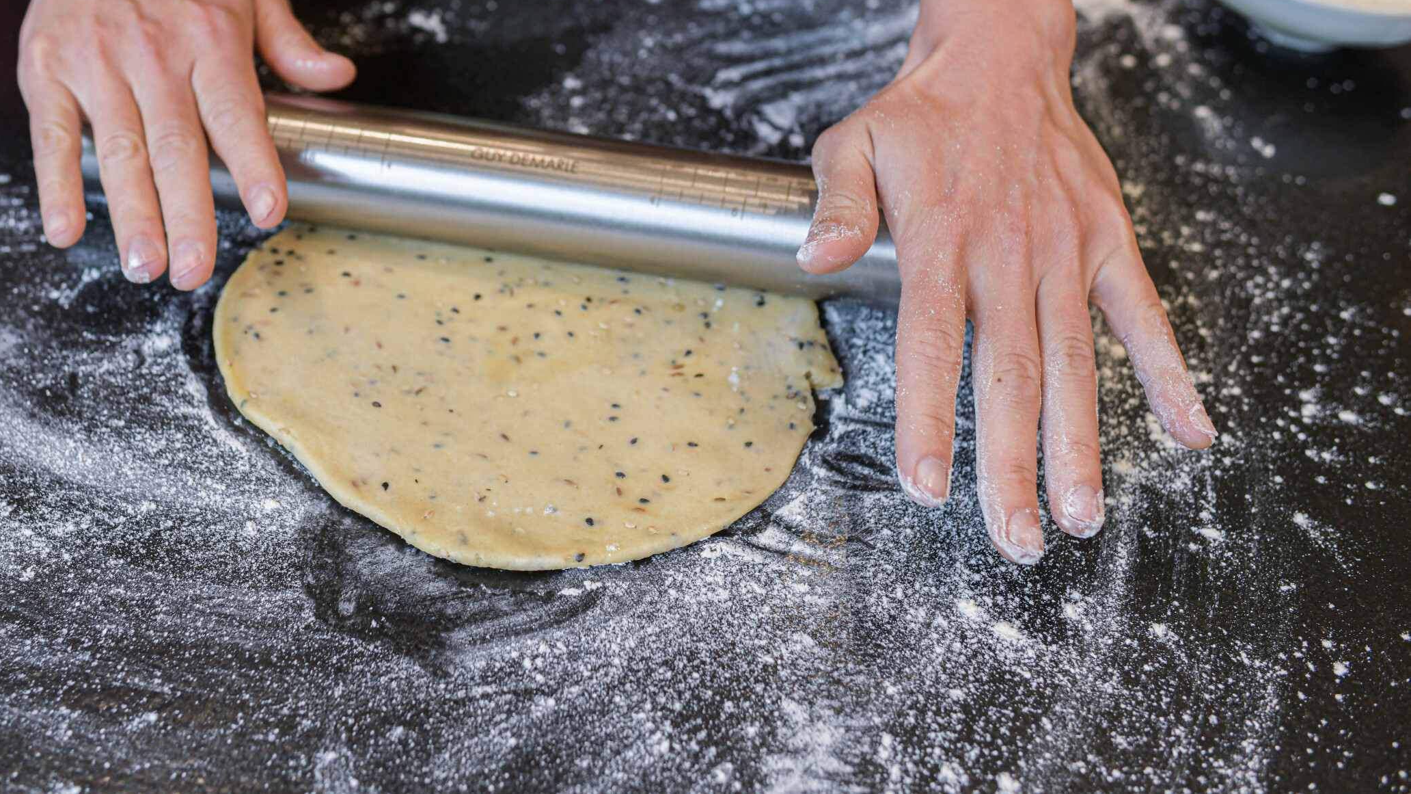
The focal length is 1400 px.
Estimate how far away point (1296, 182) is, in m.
0.563
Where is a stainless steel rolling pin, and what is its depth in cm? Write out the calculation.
Position in the image: (554, 198)
Edge pixels: (89, 143), (889, 252)
Apparent span = √((889 - 89)² + (252 - 143)²) = 807 px
Actual span ≈ 28.1 cm
Distance = focal length × actual span / apparent span = 1400 × 28.1 / 807 = 48.7 cm
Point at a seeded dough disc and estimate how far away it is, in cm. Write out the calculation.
Position in the image: (516, 391)
Edge pixels: (219, 350), (808, 432)
Apparent span = √((808 - 219)² + (432 - 350)²) = 595 px
Actual span ≈ 19.8 cm
Distance = focal length × actual span / apparent span = 1400 × 19.8 / 595 = 46.6 cm
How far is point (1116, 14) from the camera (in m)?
0.650
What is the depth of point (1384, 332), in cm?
49.8
